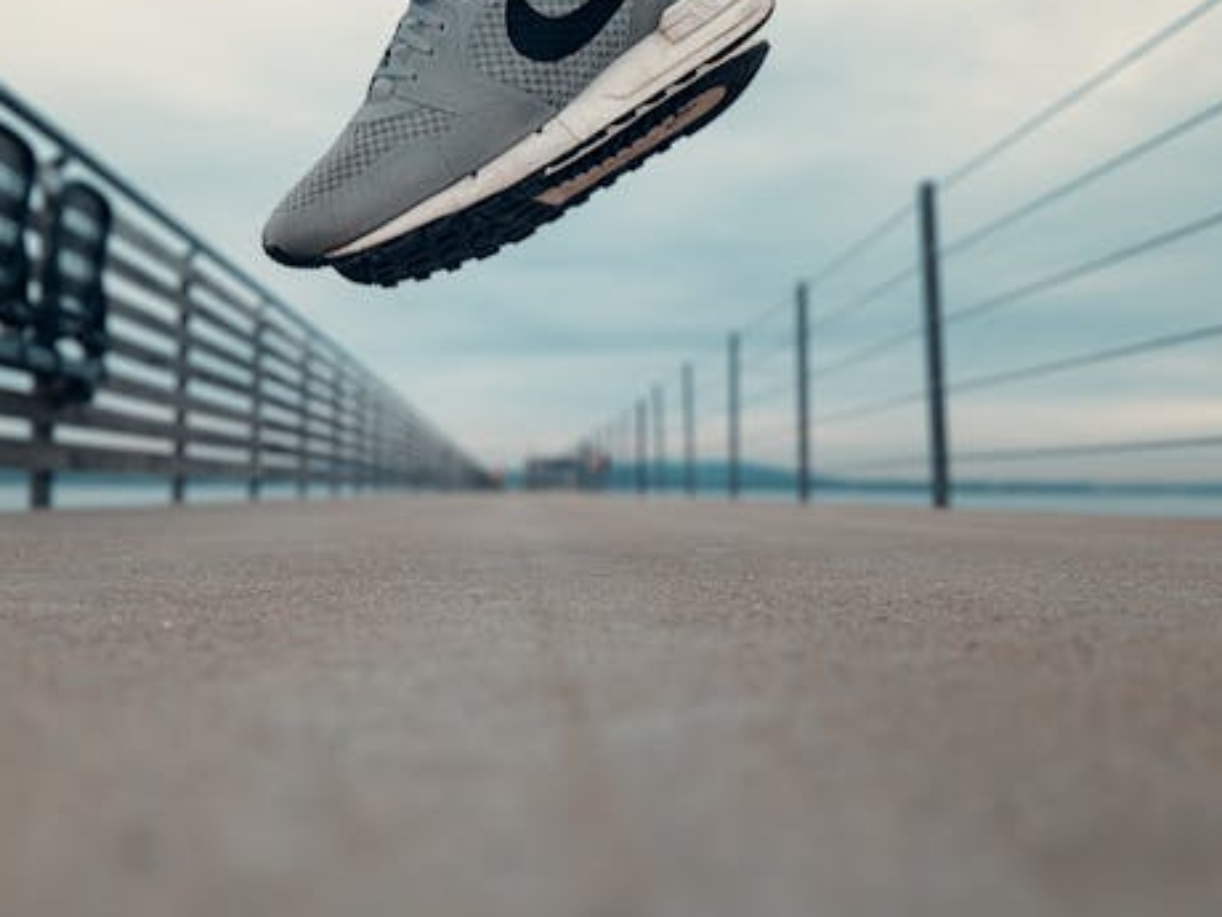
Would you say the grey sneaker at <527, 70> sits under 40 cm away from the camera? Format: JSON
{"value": false}

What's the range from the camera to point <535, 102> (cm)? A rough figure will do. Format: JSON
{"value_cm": 71}

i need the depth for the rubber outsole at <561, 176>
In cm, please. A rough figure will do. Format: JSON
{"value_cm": 72}

